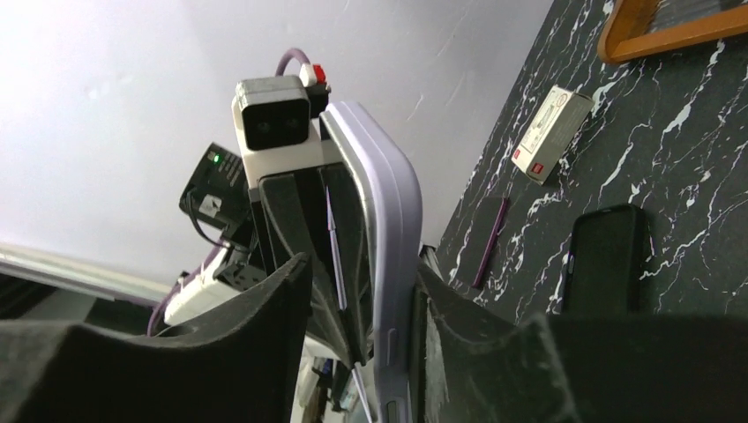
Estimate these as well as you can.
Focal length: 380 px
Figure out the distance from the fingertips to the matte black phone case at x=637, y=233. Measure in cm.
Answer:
29.8 centimeters
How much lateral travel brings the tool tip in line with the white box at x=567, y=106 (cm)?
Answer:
right by 24.2 centimeters
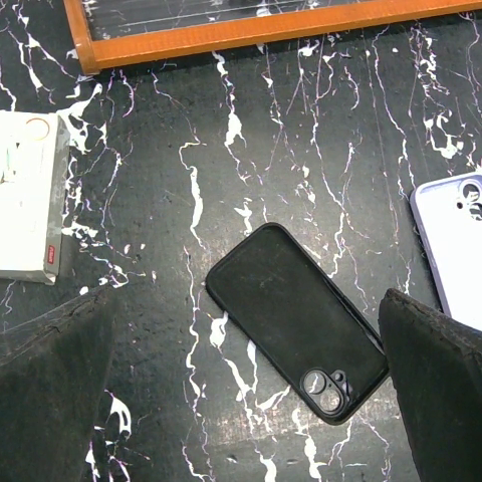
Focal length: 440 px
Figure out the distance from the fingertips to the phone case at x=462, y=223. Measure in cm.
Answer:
28.6 centimeters
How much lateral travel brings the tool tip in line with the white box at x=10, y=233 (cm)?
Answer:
left by 15.7 centimeters
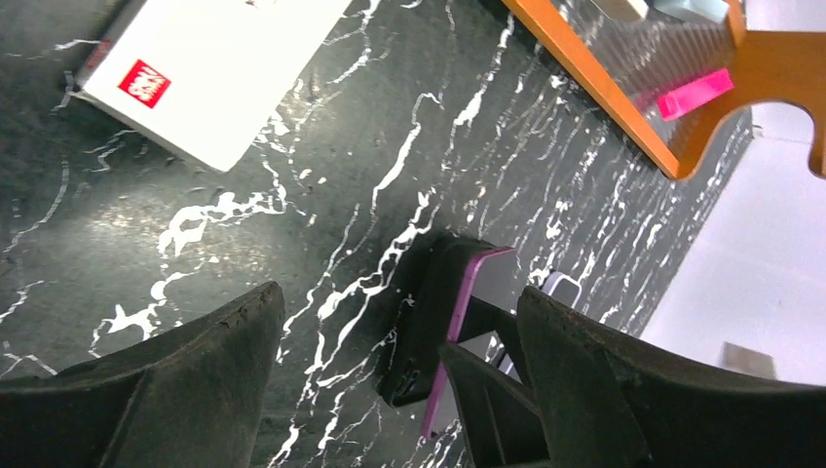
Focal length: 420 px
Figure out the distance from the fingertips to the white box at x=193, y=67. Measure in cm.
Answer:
10.6 centimeters
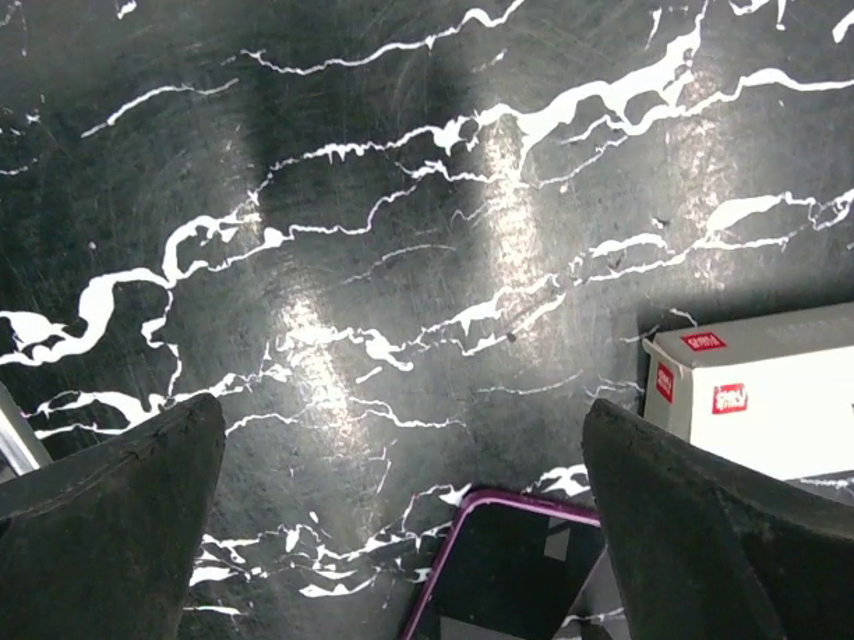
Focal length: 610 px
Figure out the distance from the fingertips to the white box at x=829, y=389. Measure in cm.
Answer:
16.0 centimeters
